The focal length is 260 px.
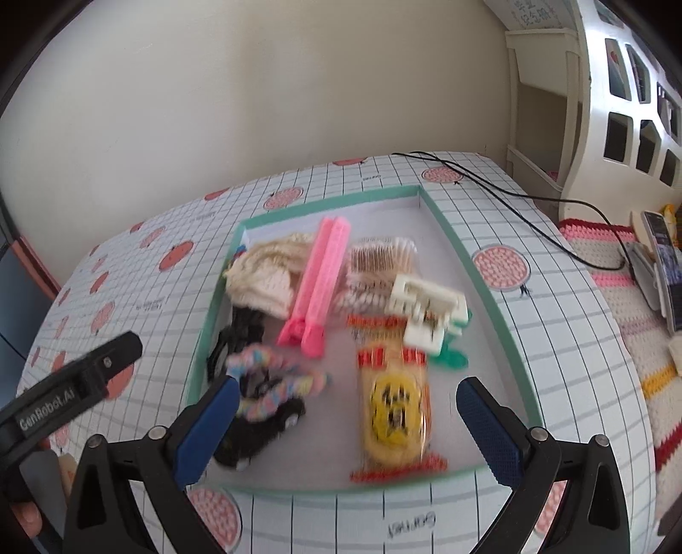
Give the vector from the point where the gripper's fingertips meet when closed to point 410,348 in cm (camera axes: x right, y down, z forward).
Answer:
(3.5, -1.0, 1.1)

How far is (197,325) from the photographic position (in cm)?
24.0

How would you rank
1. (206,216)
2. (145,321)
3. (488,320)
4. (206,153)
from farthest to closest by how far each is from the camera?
(206,153) → (206,216) → (145,321) → (488,320)

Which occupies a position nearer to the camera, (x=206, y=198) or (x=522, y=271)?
(x=522, y=271)

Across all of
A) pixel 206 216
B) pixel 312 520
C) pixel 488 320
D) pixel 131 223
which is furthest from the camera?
pixel 131 223

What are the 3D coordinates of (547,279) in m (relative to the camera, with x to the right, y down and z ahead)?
(0.195, -0.021, 0.198)

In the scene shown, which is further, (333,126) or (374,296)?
(333,126)

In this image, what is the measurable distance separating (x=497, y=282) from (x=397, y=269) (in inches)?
3.94

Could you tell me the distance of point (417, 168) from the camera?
0.377 metres

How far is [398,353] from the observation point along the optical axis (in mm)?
140

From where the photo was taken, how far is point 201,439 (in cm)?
6.9

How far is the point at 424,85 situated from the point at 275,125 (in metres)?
0.304

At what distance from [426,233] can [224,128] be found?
1.555 ft

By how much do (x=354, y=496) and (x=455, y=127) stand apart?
589 mm

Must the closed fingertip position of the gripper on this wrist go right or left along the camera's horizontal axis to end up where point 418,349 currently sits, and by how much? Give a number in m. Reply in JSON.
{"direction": "right", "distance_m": 0.039}

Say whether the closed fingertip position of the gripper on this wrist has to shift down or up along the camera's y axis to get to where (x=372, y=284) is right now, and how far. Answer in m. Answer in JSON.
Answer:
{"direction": "up", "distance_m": 0.049}

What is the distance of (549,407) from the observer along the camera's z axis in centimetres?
13.1

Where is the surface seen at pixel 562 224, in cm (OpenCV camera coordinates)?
(27.2, -9.6, 23.7)

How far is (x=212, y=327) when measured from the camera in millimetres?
206

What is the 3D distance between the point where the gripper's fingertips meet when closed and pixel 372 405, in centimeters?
2.3

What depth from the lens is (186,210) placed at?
1.519 ft

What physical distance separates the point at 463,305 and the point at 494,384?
6.2 centimetres

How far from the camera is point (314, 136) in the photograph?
1.473 ft

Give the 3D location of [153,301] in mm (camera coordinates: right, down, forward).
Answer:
(-259, 0, 285)

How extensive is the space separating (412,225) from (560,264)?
172mm

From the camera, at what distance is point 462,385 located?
10.0 cm

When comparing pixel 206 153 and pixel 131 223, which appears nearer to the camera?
pixel 206 153
